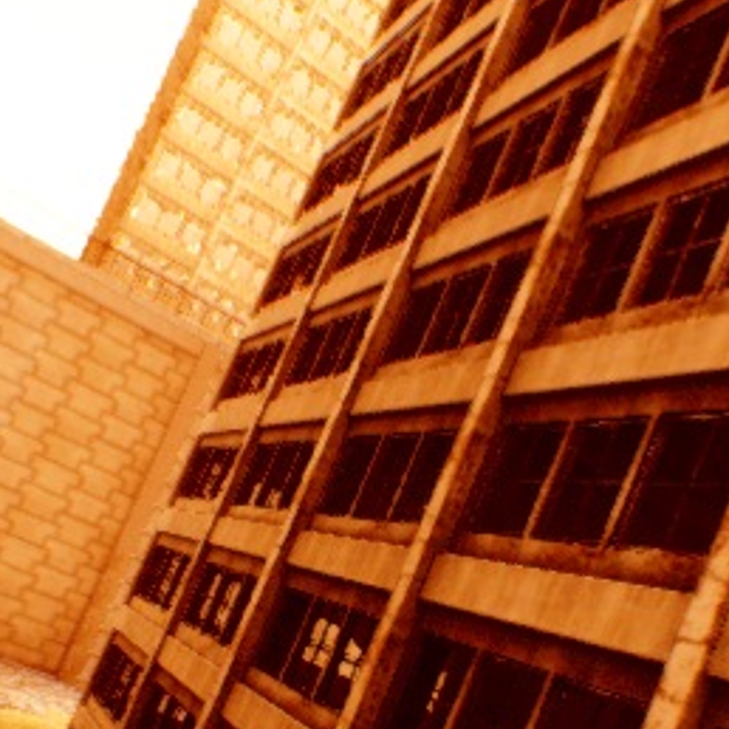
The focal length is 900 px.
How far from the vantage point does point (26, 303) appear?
43.7m

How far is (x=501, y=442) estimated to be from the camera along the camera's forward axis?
12411 mm

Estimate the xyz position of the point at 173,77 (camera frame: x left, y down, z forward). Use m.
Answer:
(13.20, -18.70, 68.30)

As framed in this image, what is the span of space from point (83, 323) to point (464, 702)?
38.0 meters

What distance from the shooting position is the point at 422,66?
2394 cm

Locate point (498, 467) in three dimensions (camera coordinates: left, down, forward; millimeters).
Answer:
(-1810, 1464, 12243)

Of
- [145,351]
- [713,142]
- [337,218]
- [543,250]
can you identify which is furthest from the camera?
[145,351]

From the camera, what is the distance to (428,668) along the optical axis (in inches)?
464

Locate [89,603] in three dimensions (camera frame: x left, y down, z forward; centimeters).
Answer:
(1364, 1186, 4298)

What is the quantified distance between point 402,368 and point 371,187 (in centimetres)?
766

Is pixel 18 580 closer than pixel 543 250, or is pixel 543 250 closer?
pixel 543 250

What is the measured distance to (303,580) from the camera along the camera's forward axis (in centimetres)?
1547

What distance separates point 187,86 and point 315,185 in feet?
107

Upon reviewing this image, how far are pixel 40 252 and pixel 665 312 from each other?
126ft

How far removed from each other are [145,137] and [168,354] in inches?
1013

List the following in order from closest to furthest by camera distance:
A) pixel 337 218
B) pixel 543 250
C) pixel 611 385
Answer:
1. pixel 611 385
2. pixel 543 250
3. pixel 337 218

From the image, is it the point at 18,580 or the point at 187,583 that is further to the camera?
the point at 18,580

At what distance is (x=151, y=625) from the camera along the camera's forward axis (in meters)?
21.5

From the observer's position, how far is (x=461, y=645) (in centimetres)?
1072

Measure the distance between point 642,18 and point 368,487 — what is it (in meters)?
7.91

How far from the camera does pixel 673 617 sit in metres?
7.98

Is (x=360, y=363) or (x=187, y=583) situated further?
(x=187, y=583)

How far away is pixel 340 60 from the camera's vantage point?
207ft
